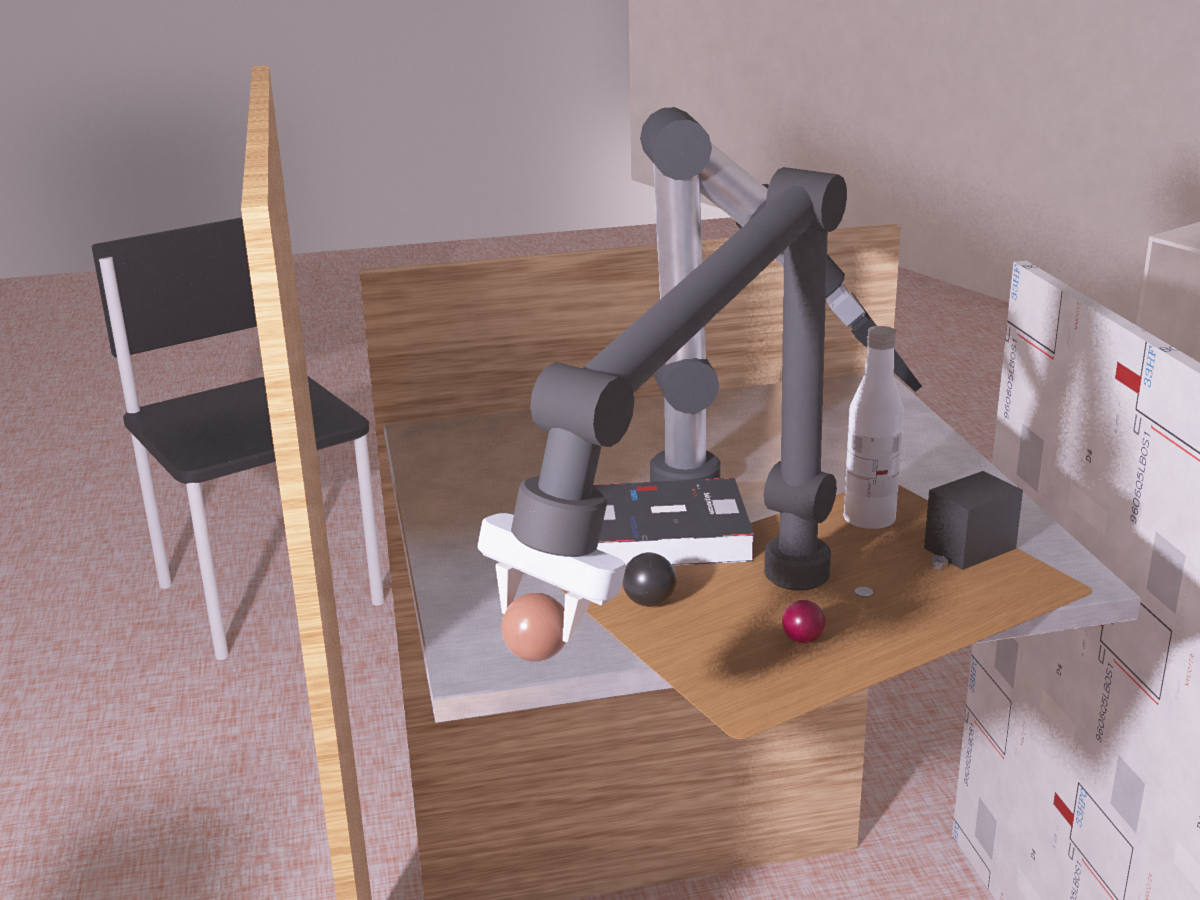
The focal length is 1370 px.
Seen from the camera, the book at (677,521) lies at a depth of 1.54 m.
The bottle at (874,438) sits 1.53 m from the camera.
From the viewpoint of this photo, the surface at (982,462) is 1.73 m away.
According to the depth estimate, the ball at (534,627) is 1.06 m from the camera.
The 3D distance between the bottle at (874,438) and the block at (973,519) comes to 0.14 m.
